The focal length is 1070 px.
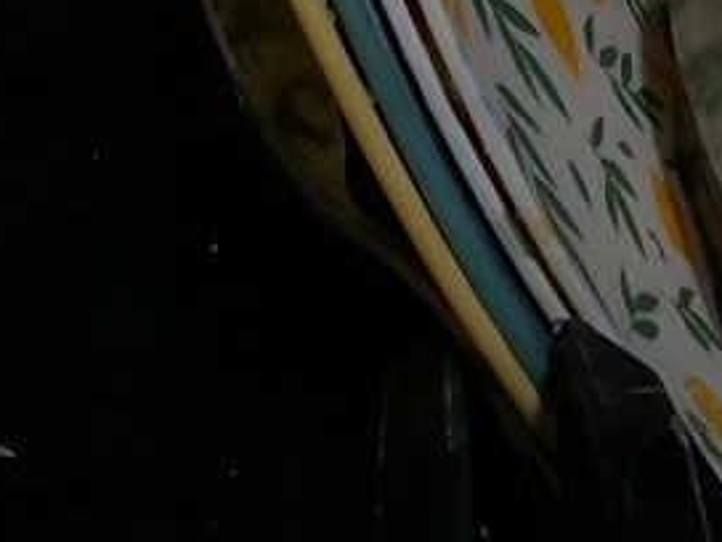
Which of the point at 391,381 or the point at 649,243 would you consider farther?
the point at 649,243

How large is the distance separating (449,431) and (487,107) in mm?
32

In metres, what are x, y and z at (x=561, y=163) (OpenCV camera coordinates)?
(0.028, -0.015, 0.145)

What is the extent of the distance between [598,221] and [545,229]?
0.05 meters

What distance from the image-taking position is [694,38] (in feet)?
0.59

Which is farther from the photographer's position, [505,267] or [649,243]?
[649,243]

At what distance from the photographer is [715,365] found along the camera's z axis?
0.16 meters

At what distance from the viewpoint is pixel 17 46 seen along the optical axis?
0.577 ft

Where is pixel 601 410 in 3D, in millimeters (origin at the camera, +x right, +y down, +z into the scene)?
(20, 11, 84)

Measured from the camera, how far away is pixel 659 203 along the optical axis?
0.17m

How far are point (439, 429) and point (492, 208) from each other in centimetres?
2.3

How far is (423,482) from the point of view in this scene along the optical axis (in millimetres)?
81

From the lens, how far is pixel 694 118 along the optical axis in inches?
7.03

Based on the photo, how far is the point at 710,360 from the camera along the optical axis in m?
0.15

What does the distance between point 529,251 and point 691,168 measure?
86 mm

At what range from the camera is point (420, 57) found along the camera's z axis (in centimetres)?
9.6

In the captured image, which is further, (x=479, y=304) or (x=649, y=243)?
(x=649, y=243)

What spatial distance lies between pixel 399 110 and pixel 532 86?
62 millimetres

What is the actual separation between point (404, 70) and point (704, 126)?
0.302ft

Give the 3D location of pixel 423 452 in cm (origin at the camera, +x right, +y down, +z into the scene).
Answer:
(0.5, 1.5, 8.4)

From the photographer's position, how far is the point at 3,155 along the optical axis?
6.41 inches
